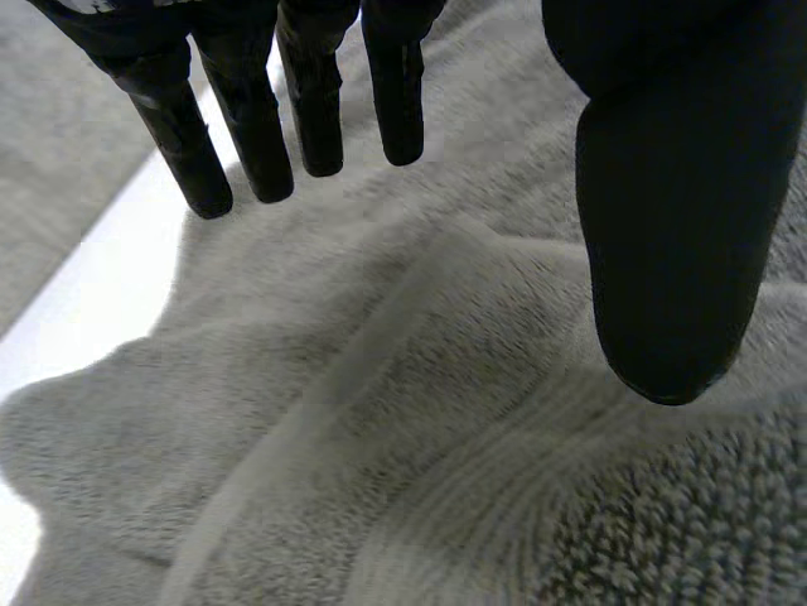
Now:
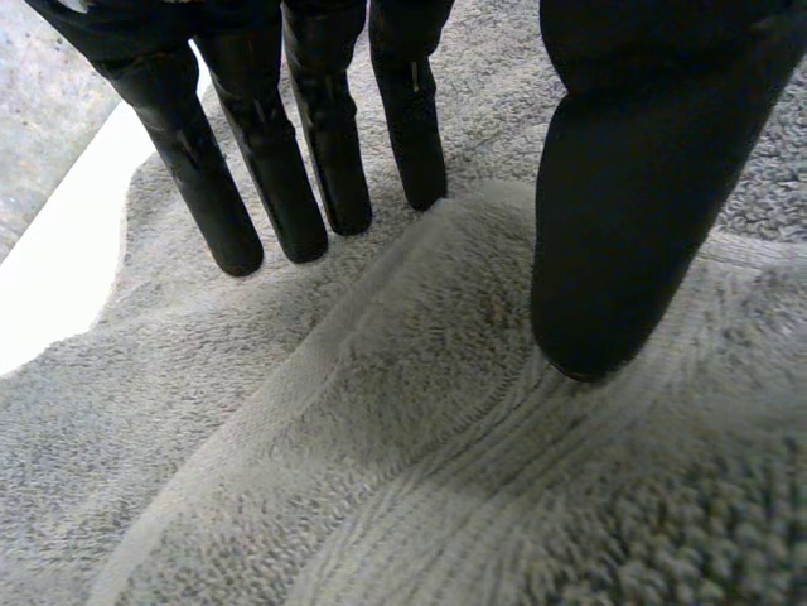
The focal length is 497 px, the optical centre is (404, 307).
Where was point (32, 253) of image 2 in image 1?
[87, 263]
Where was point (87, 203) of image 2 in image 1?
[140, 220]
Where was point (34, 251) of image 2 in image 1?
[90, 262]
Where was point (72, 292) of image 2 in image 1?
[125, 301]
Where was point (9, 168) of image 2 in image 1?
[72, 186]
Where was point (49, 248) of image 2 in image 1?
[104, 259]
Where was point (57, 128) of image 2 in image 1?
[116, 149]
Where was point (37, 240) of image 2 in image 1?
[92, 252]
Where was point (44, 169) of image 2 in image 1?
[103, 188]
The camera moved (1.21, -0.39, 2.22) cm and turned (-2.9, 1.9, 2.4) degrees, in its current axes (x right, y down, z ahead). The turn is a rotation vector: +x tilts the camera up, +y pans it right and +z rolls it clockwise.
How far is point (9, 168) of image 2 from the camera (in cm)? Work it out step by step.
In image 1: (72, 186)
Lens distortion: small
Without the rotation = (72, 186) rotated by (2.9, -1.9, -2.4) degrees = (37, 171)
Parallax in x = 37 - 9 = 28 px
Pixels from centre = 37 - 404 = -367 px
Depth = (focal length × move right - pixels from centre × move ahead) / parallax = (497 × 1.21 - (-367) × 2.22) / 28 = (601.37 - (-814.74)) / 28 = 1416.11 / 28 = 50.6 cm
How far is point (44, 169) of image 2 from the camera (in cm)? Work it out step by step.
In image 1: (103, 188)
Lens distortion: small
Without the rotation = (103, 188) rotated by (2.9, -1.9, -2.4) degrees = (70, 172)
Parallax in x = 70 - 44 = 26 px
Pixels from centre = 70 - 404 = -334 px
Depth = (focal length × move right - pixels from centre × move ahead) / parallax = (497 × 1.21 - (-334) × 2.22) / 26 = (601.37 - (-741.48)) / 26 = 1342.85 / 26 = 51.6 cm
